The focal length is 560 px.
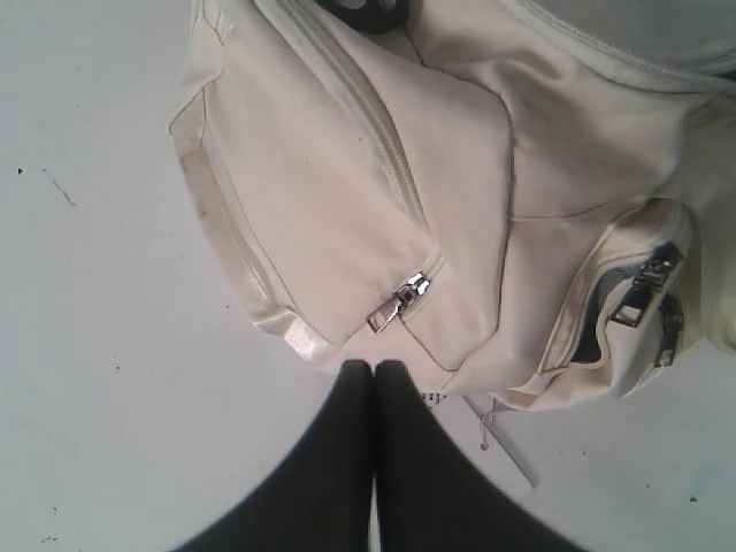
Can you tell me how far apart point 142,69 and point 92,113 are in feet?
0.174

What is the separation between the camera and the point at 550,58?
203 mm

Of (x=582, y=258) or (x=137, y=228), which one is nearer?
(x=582, y=258)

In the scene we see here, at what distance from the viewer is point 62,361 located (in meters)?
0.374

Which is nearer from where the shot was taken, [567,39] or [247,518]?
[247,518]

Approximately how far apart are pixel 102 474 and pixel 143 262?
13.7cm

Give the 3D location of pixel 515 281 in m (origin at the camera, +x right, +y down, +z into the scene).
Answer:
(0.057, 0.012, 0.216)

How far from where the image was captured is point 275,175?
332mm

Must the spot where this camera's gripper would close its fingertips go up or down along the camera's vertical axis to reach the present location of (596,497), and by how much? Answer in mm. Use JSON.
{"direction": "down", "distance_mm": 102}

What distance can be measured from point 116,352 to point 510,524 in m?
0.360

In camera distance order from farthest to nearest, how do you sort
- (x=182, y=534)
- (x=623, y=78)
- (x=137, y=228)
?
(x=137, y=228) > (x=182, y=534) > (x=623, y=78)

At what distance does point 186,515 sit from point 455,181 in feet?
0.843

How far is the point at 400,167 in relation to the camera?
8.45 inches

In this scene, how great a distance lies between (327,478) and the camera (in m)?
0.074

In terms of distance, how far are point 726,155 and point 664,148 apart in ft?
0.216

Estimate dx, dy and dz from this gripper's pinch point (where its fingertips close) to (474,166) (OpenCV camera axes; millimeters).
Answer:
(38, -63, 87)

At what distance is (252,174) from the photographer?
348 millimetres

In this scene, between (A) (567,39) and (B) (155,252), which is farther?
(B) (155,252)

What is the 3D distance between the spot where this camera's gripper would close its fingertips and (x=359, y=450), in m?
0.037

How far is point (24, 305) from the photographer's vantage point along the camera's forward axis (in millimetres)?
392

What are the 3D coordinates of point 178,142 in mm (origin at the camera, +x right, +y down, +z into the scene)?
(-129, -75, 393)

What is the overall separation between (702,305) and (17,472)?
1.309 feet

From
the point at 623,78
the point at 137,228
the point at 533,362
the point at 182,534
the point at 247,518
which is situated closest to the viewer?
the point at 247,518

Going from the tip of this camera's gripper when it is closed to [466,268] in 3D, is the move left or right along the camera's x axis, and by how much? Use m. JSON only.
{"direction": "right", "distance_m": 0.037}

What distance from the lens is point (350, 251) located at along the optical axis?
0.300 metres

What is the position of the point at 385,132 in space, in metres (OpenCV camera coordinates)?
(0.007, -0.044, 0.213)

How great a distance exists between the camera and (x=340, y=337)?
1.051 feet
